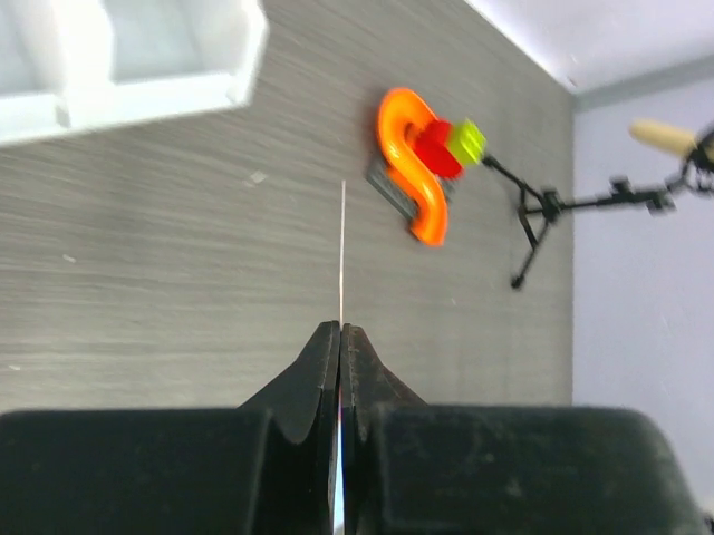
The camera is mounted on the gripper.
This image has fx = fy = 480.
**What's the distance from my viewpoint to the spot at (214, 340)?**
37.9 centimetres, roughly.

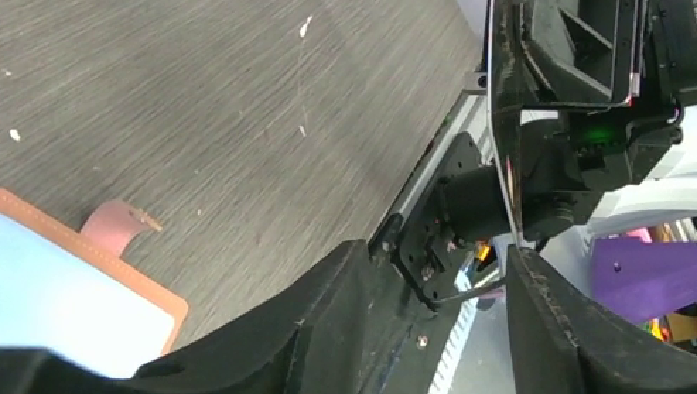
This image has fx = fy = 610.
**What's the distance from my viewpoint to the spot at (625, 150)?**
35.3 centimetres, roughly.

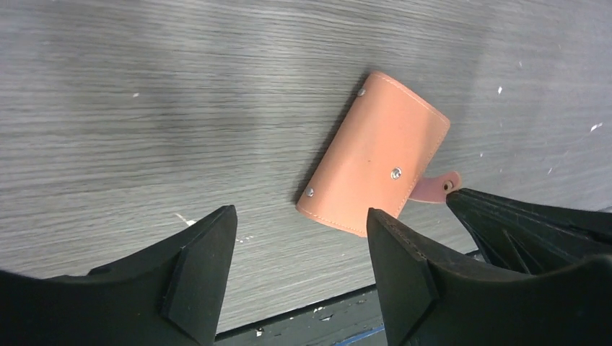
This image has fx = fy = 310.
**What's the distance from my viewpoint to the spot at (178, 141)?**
16.7 centimetres, roughly.

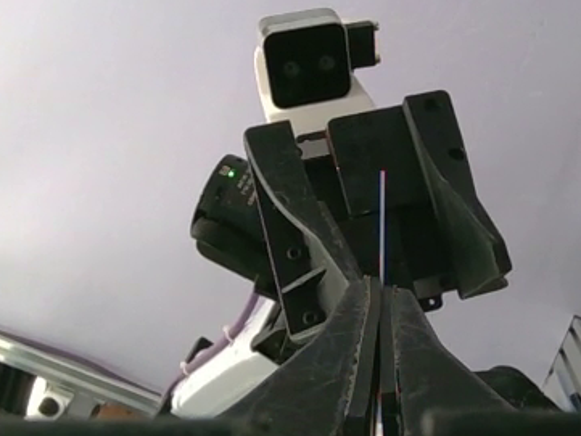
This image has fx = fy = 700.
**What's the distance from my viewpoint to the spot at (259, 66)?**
35.1 centimetres, roughly.

